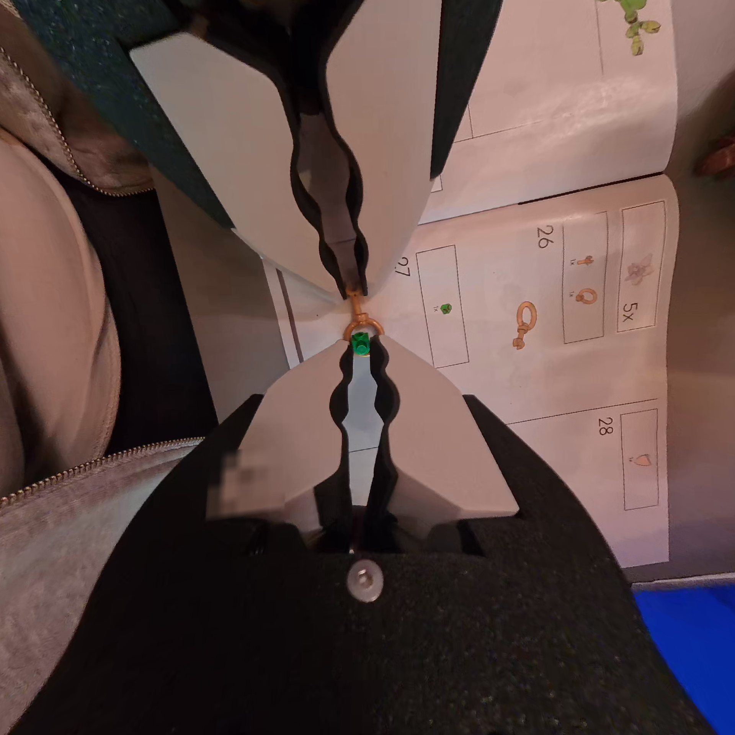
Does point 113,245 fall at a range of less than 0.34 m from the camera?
yes
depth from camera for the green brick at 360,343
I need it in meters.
0.139 m
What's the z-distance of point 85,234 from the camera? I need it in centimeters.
16.7 cm
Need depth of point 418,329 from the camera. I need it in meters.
0.146 m
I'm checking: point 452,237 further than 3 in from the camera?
yes
